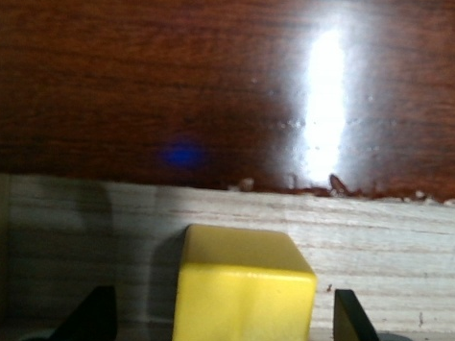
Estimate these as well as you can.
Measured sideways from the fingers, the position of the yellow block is 0.8 centimeters to the right.
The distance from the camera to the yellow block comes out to 13.0 centimeters.
